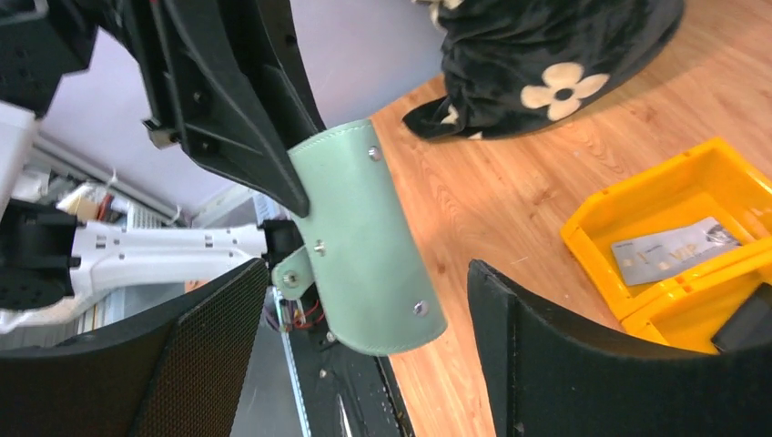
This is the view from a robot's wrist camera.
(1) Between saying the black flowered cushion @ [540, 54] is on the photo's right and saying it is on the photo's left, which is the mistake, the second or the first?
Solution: the second
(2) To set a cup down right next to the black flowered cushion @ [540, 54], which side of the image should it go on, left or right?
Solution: right
